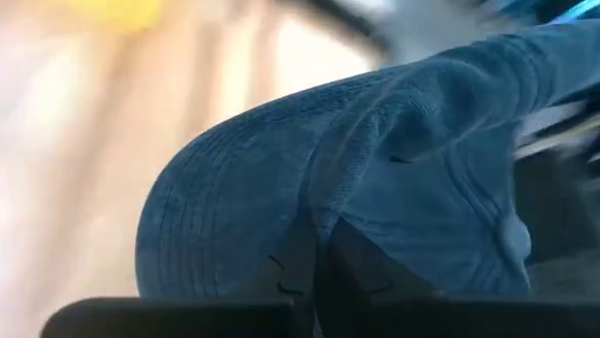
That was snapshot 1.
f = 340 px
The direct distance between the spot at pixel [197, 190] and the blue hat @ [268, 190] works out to 0.025 m.
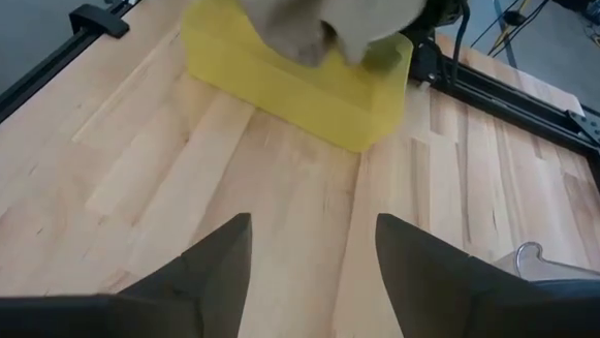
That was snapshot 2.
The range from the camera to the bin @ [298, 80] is 0.346 m.
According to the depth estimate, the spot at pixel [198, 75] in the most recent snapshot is 0.385 m from the camera.
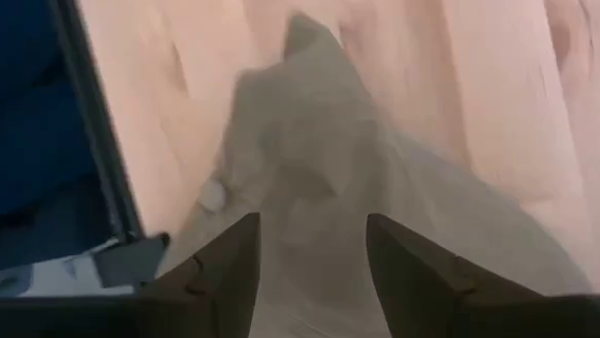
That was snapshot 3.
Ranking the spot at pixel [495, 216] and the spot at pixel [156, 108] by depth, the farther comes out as the spot at pixel [156, 108].
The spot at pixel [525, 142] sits 0.189 m from the camera.
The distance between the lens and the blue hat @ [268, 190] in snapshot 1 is 0.116 m.
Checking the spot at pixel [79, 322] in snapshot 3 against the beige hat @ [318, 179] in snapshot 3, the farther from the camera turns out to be the beige hat @ [318, 179] in snapshot 3.
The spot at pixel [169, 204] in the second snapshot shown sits 0.296 m from the camera.
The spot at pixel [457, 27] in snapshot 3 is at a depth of 0.186 m.
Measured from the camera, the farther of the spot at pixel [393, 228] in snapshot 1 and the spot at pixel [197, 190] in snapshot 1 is the spot at pixel [393, 228] in snapshot 1.
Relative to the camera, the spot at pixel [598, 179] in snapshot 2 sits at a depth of 0.536 m.
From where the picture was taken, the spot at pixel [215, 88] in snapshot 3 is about 0.217 m away.
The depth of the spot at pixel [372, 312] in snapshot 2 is 0.304 m.
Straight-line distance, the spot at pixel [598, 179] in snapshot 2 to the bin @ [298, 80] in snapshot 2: 0.513 m.
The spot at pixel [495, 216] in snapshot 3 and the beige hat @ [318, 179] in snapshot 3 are 0.102 m apart.
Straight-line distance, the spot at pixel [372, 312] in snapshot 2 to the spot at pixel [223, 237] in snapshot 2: 0.260 m.
